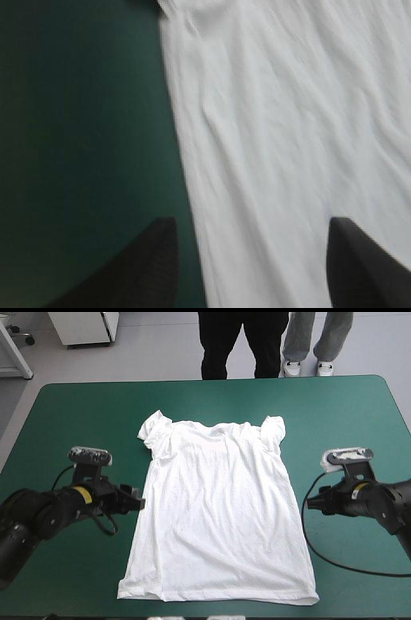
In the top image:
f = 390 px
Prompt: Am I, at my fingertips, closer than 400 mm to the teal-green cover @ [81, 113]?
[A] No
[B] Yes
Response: B

